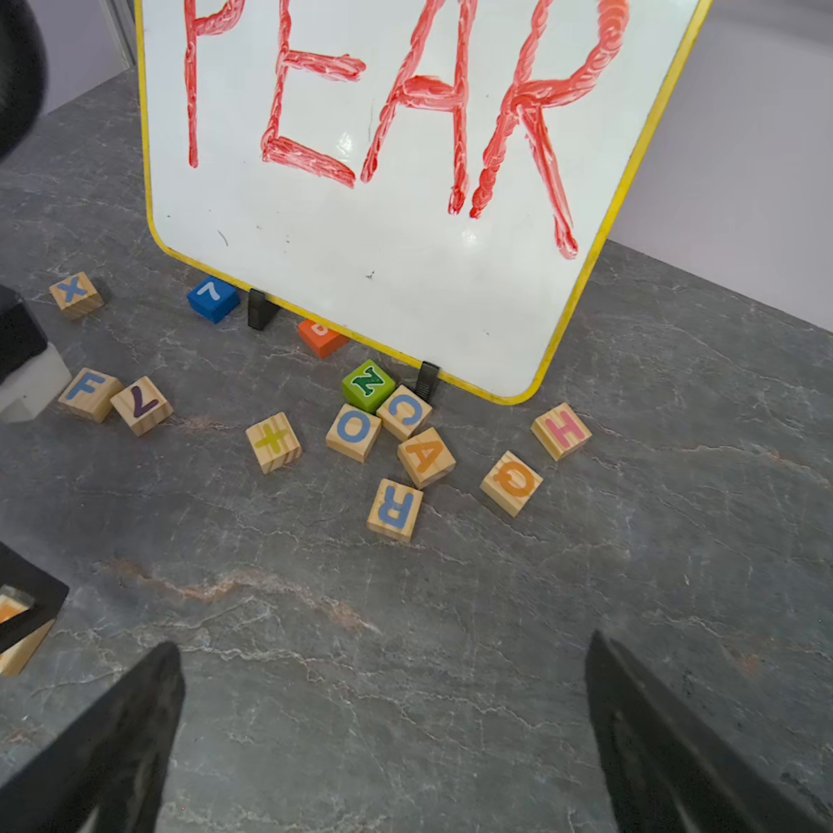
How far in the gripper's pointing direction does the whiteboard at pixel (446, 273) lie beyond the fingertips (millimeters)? ~260 mm
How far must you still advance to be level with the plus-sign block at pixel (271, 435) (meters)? ~0.222 m
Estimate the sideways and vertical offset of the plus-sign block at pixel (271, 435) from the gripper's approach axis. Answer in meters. Left 0.080 m; down 0.075 m
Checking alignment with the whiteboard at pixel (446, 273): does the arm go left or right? Right
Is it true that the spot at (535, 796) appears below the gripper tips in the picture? Yes
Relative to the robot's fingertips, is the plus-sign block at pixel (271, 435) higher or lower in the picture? Higher
